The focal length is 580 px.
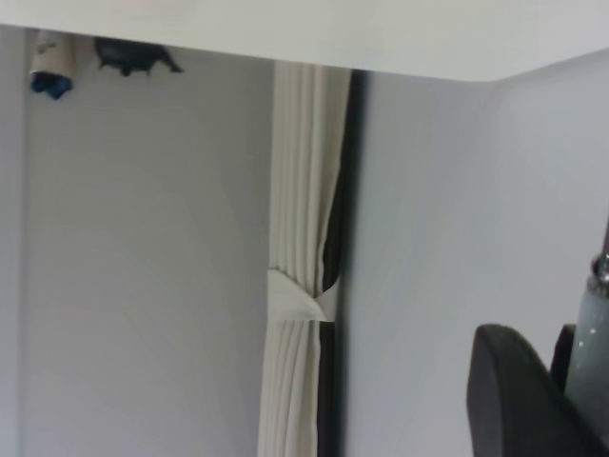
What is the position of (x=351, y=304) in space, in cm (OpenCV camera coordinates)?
(8.5, 14.4, 121.3)

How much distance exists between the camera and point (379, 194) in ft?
3.490

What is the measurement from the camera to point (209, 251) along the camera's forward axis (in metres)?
1.520

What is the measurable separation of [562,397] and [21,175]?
153.2cm

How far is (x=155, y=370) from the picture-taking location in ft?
5.025

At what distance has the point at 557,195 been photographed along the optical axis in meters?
0.583

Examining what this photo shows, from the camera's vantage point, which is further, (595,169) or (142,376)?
(142,376)

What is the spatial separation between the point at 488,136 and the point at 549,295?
0.215m

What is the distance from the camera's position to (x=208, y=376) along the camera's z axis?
155.9cm

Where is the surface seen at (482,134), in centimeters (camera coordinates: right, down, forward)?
(21.1, -12.4, 71.9)

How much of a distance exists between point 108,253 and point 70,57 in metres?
0.478

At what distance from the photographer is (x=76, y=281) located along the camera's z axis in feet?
4.833

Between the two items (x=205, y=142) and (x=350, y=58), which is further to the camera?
(x=205, y=142)

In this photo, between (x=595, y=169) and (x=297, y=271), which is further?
(x=297, y=271)

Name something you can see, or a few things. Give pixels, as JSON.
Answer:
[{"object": "pale handle", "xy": [592, 325]}]

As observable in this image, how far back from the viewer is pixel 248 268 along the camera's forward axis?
5.057 ft

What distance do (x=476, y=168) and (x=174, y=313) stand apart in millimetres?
1012

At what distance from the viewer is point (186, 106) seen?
147.4cm
